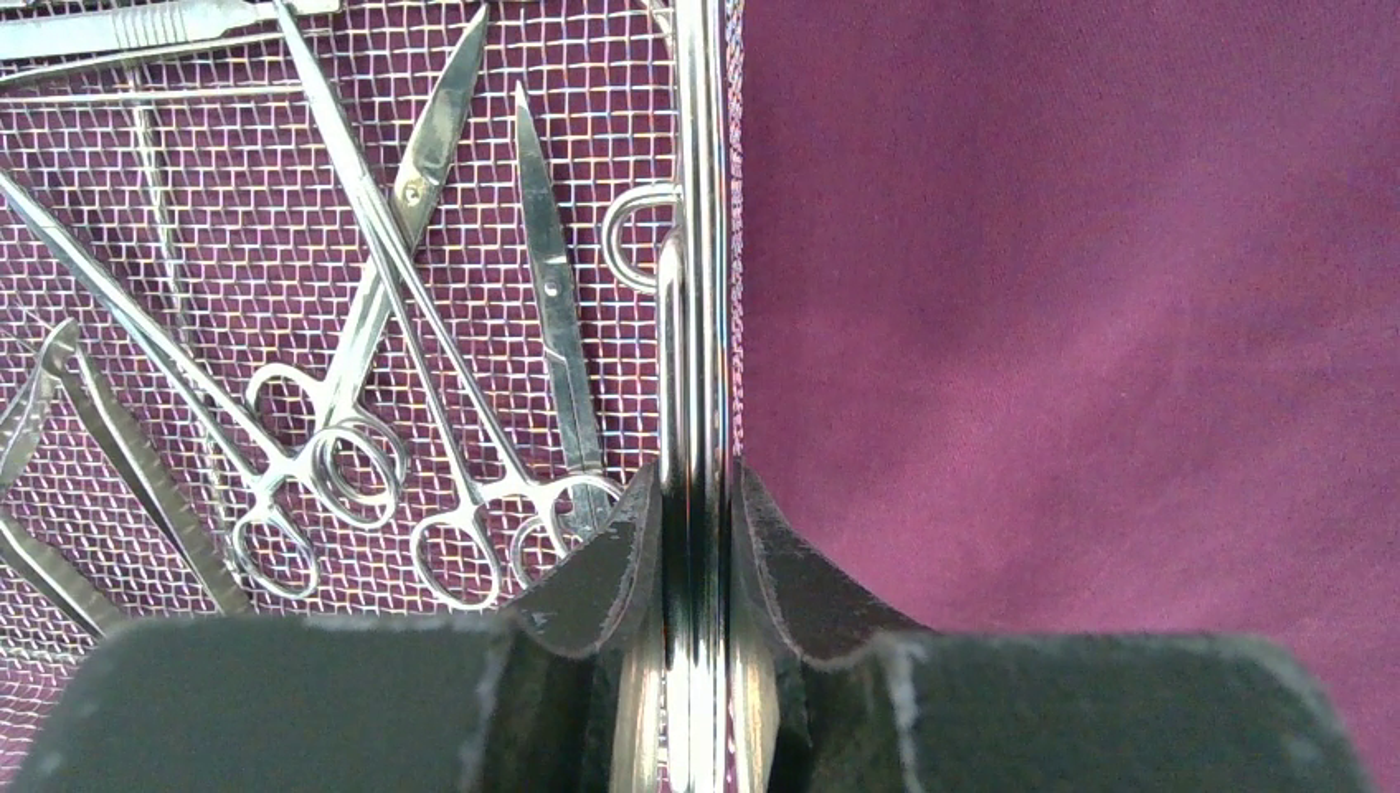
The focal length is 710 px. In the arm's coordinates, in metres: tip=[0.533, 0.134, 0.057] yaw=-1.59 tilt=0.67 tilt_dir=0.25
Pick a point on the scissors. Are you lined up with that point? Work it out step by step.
Scissors: pixel (517, 486)
Spot straight below the gripper: (728, 425)
Gap right in the image ≈ -0.058 m
Gap up in the image ≈ -0.019 m
Image right, in the arm's axes = (cos(yaw), sin(yaw)) = (cos(-1.59), sin(-1.59)) = (-0.019, -1.000)
Image up, in the arm's axes = (-sin(yaw), cos(yaw)) = (1.000, -0.019)
Move = gap right * image right + gap up * image up = -0.058 * (-0.019, -1.000) + (-0.019) * (1.000, -0.019) = (-0.018, 0.058) m
New position = tip + move = (0.533, 0.134) + (-0.018, 0.058) = (0.515, 0.192) m
Distance to move = sqrt((-0.018)^2 + 0.058^2) = 0.061 m
Lined up (within 0.02 m)? 0.061 >= 0.02, so no
